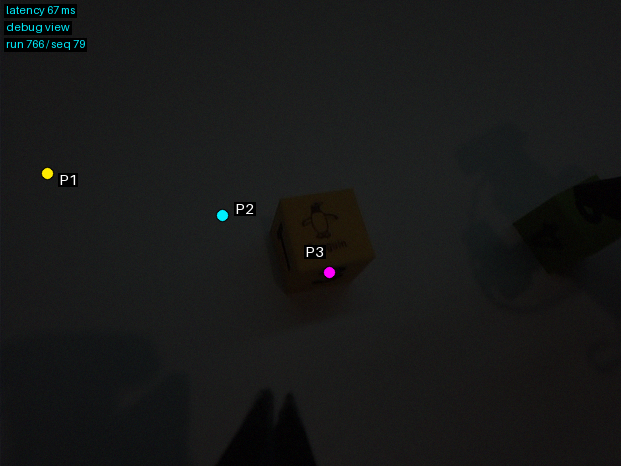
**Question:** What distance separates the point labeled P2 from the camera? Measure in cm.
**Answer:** 32.0 cm

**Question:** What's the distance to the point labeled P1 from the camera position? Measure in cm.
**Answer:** 30.3 cm

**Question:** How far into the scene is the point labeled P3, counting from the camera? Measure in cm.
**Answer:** 28.0 cm

